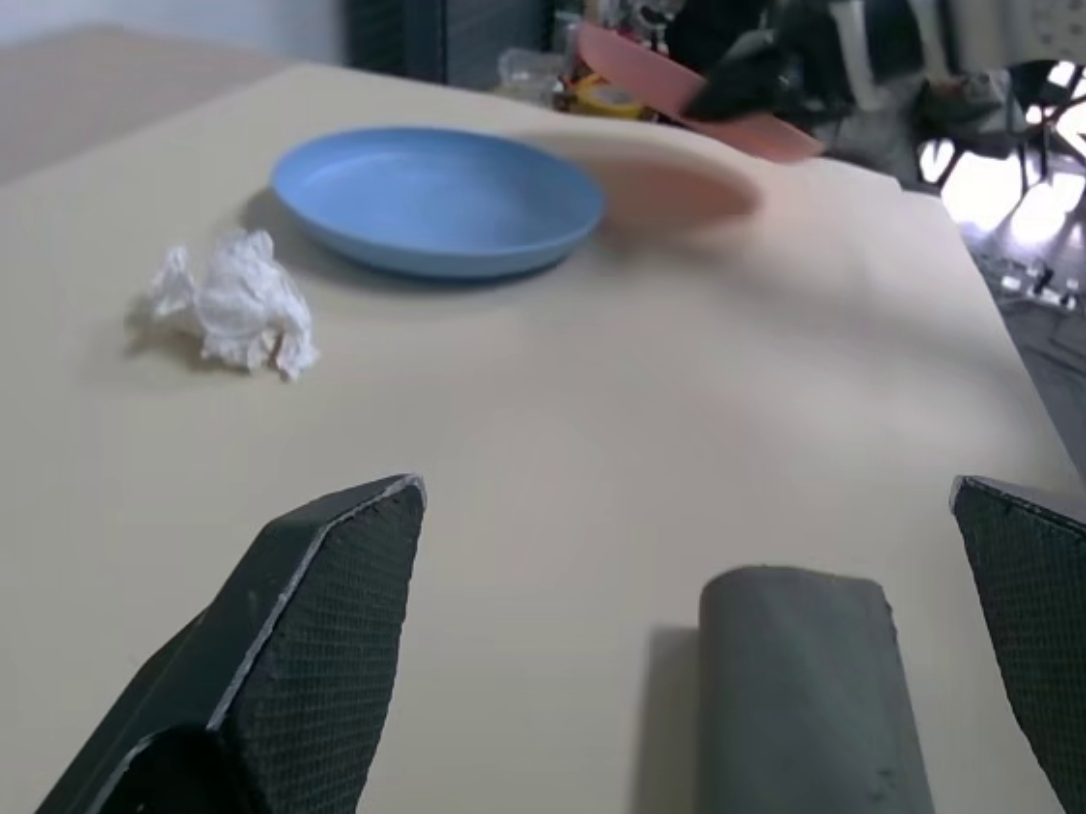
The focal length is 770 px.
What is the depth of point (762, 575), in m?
0.234
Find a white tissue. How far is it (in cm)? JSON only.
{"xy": [246, 310], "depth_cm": 32.9}
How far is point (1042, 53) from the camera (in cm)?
38.9
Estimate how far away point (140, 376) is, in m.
0.317
